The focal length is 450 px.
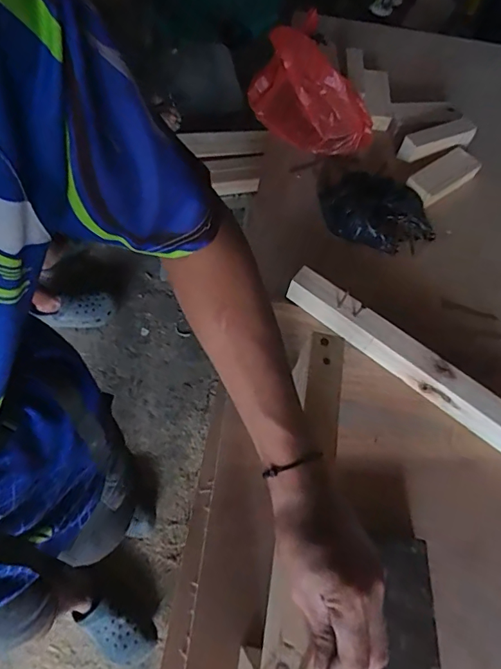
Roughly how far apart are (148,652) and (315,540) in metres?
1.077

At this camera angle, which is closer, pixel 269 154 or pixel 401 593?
pixel 401 593

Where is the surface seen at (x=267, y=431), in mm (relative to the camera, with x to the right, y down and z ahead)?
(13, 77, 379)

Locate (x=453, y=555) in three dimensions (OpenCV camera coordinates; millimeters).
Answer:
(253, 273, 610)

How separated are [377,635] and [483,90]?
1.052 m

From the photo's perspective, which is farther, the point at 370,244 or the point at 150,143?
the point at 370,244

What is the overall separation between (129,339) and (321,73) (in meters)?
1.058

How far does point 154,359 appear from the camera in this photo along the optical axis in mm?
1534

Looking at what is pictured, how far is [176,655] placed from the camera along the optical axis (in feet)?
1.791

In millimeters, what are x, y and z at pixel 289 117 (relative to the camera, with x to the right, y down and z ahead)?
(74, -422, 848)

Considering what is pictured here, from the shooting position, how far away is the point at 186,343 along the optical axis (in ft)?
5.088

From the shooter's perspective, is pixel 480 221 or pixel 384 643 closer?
pixel 384 643

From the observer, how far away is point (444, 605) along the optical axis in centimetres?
58.7

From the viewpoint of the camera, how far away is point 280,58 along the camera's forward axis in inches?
31.22

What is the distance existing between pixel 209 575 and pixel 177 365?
999 mm

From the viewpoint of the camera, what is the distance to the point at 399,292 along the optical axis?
769 millimetres

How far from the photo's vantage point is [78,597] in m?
1.113

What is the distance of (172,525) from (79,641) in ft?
1.115

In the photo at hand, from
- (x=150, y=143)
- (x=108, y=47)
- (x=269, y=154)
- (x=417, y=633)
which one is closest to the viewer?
(x=108, y=47)

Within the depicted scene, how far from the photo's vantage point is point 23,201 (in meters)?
0.233

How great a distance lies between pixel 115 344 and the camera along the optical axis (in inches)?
60.50

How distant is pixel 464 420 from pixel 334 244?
0.343m

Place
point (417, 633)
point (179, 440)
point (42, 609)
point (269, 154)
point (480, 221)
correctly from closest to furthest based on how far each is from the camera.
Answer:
point (417, 633), point (42, 609), point (480, 221), point (269, 154), point (179, 440)
